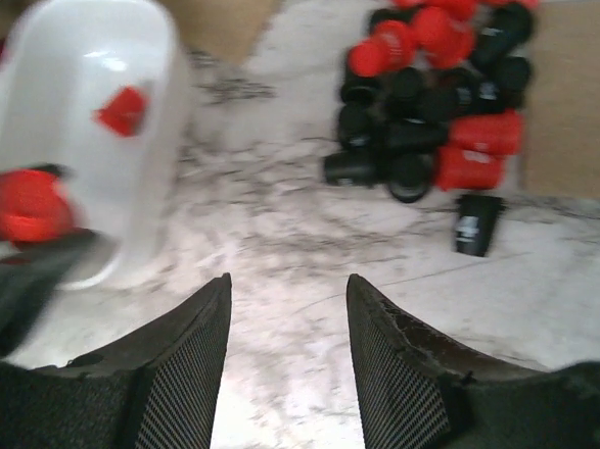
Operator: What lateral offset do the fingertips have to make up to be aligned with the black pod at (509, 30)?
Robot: Right: 6.3 in
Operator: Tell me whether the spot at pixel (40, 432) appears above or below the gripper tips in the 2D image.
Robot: Below
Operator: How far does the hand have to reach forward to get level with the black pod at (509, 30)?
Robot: 8.6 in
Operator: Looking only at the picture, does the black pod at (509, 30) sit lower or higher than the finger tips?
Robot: Higher
